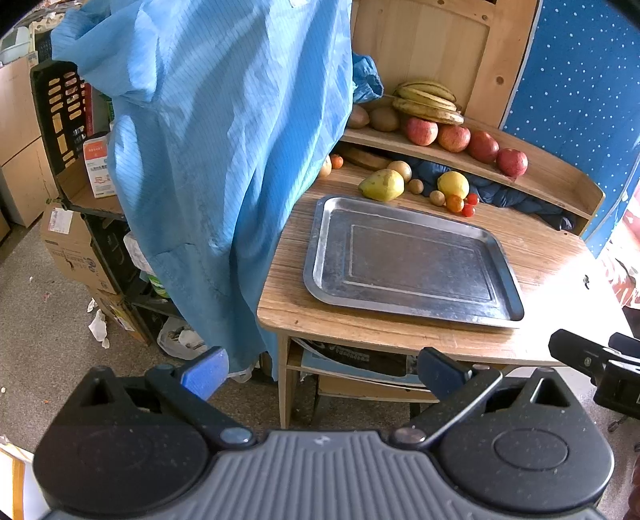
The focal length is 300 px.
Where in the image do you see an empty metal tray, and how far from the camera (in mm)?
[332,236], 381 mm

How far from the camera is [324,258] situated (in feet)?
1.15

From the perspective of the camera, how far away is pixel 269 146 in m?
0.36

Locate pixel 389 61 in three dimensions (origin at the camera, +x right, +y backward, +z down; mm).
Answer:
(134, -463, -414)

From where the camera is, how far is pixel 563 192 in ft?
1.67

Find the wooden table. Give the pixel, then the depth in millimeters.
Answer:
(552, 256), 438 millimeters

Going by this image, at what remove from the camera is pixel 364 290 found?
1.071ft

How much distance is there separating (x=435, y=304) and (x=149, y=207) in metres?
0.41

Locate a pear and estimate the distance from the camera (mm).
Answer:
(382,185), 428 mm

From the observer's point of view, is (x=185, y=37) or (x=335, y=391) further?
(x=335, y=391)

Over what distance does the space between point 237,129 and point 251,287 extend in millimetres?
252

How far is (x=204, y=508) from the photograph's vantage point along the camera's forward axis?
3.6 centimetres

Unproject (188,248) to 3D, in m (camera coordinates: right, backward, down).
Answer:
(-0.212, -0.440, -0.039)

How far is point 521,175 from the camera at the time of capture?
0.48 meters

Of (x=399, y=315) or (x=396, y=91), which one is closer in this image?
(x=399, y=315)

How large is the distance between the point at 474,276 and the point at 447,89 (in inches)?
15.08

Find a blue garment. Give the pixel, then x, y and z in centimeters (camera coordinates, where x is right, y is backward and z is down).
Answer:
(224, 140), at (-10.8, -29.8, -14.8)

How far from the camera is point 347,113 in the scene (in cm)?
44.0

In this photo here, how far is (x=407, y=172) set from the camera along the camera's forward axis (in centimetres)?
49.5

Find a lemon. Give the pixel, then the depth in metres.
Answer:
[453,184], 0.469 metres

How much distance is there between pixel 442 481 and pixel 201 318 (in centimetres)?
56.6

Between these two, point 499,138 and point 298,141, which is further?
point 499,138
